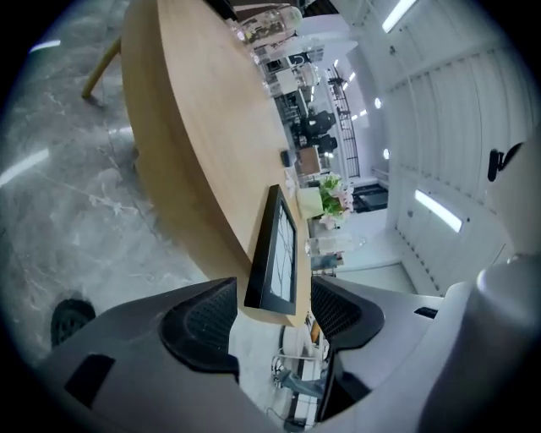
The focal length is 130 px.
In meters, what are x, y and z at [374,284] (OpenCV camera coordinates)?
(2.327, 1.616, 2.282)

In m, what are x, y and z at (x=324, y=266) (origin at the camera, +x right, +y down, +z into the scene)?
(1.210, 1.260, 2.848)

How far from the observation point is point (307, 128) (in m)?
2.848

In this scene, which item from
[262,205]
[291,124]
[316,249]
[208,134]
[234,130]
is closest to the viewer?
[208,134]

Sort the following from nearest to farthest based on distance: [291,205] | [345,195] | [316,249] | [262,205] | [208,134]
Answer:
[208,134], [262,205], [291,205], [345,195], [316,249]

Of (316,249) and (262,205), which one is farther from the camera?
(316,249)

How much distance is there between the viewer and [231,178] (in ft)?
0.341

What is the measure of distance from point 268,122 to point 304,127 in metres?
3.443

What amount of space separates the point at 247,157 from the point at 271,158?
97mm

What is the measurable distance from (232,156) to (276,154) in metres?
0.175

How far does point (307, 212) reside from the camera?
39.1 centimetres

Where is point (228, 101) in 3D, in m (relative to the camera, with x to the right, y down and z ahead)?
(-0.050, -0.125, 0.110)

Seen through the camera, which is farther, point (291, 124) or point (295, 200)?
point (291, 124)

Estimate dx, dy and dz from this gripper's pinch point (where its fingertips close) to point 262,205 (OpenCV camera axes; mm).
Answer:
(-22, -64, 43)

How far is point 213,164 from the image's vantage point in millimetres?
87

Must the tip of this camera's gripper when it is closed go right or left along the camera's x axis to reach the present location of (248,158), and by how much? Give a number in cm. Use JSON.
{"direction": "left", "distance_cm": 3.7}

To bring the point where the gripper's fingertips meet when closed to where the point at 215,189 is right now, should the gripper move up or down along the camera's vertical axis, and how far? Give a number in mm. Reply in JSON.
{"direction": "up", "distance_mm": 71}

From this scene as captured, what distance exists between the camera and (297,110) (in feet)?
7.899

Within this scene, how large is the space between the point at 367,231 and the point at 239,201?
455.9 centimetres

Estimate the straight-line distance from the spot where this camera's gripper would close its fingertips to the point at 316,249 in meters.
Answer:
0.330

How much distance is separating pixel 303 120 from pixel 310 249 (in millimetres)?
3550

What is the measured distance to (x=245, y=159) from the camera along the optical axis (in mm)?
131

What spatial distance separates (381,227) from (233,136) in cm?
479.2

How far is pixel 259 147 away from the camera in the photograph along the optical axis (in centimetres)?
17.2

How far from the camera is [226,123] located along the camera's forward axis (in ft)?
0.342

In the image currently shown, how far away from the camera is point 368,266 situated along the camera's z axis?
104.78 inches

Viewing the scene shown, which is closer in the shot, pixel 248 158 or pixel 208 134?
pixel 208 134
